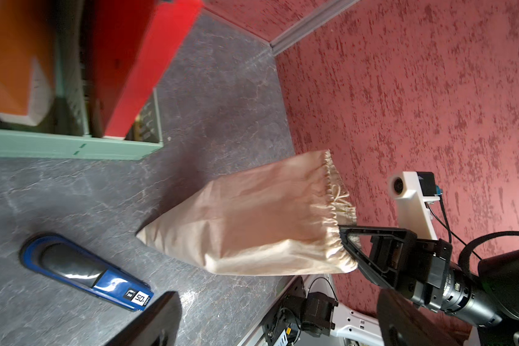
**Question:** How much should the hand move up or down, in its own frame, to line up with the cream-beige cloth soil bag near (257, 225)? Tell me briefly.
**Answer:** Go 0.084m down.

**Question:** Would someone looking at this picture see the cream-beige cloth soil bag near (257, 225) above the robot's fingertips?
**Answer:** Yes.

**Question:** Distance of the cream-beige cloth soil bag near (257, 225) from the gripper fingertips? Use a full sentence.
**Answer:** Measured at the fingertips, my distance to the cream-beige cloth soil bag near (257, 225) is 0.183m.

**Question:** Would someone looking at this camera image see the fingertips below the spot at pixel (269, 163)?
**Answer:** Yes.

